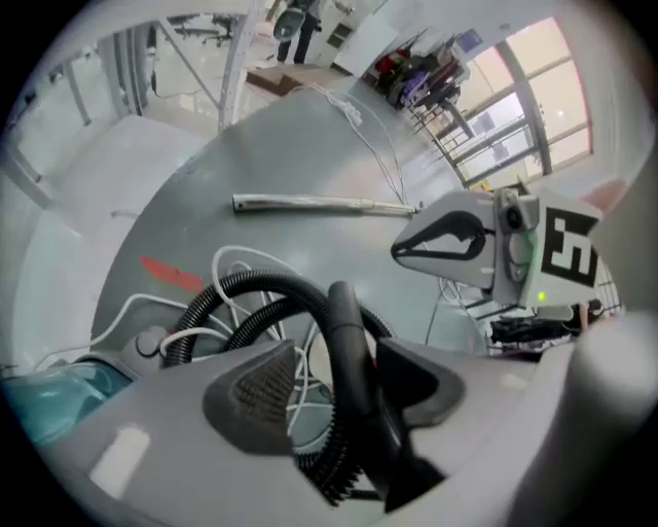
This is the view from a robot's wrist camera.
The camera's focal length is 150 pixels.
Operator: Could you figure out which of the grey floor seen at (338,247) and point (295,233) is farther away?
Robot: grey floor seen at (338,247)
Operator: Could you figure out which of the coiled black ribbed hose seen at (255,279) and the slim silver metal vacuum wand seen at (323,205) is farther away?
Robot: slim silver metal vacuum wand
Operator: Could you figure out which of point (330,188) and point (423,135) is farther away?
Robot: point (423,135)
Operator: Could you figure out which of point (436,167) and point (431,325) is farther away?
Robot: point (436,167)
